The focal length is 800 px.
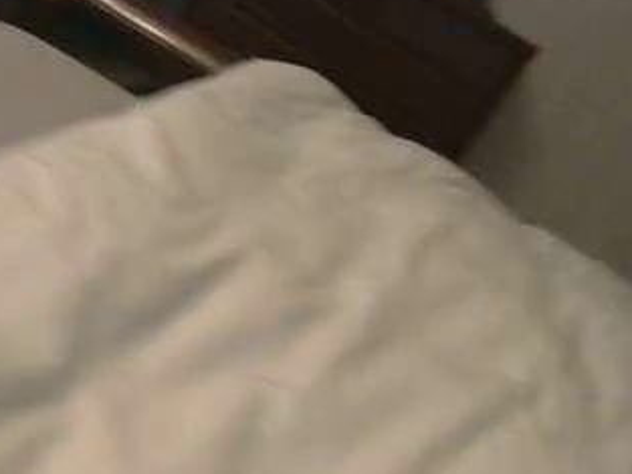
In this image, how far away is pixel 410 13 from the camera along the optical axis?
2.85 meters

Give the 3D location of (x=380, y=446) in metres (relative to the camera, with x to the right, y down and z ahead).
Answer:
(0.040, 0.131, 0.495)

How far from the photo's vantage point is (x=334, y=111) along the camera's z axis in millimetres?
1355

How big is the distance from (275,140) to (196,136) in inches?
10.44

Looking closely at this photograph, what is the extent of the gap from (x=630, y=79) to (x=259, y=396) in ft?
10.43

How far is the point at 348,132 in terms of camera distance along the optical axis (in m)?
1.29

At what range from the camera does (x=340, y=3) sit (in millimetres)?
2876

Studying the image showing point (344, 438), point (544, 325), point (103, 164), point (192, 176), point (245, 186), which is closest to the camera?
point (344, 438)

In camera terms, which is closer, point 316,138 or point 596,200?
point 316,138

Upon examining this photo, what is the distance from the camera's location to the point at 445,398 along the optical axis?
0.60 metres

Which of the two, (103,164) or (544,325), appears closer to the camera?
(103,164)

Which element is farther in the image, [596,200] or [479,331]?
[596,200]

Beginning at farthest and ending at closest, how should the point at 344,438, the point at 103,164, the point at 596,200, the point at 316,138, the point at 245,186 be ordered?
the point at 596,200 → the point at 316,138 → the point at 245,186 → the point at 103,164 → the point at 344,438

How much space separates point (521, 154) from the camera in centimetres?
344.2

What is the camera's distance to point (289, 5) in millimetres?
2900

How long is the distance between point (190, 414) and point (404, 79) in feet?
8.54

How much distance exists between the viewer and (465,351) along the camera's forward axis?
2.294ft

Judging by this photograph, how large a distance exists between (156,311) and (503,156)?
3115mm

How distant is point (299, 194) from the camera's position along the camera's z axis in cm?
86.8

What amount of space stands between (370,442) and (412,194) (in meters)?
0.65

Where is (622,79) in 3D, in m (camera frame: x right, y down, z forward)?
(1.169, -0.593, 3.323)

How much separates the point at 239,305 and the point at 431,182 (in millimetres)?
723

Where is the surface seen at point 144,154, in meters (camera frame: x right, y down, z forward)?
(-0.139, -0.066, 0.646)
